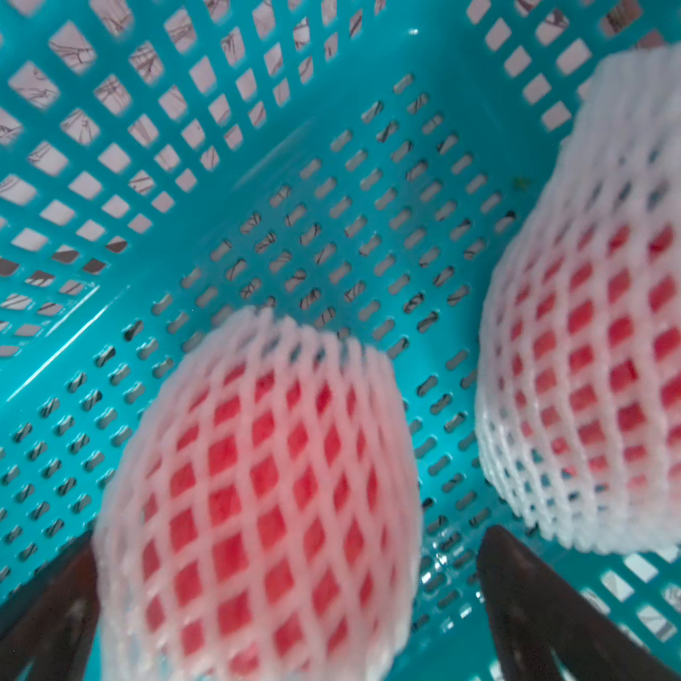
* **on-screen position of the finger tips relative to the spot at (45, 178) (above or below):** below
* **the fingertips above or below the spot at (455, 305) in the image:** below
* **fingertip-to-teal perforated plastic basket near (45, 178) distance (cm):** 10.5
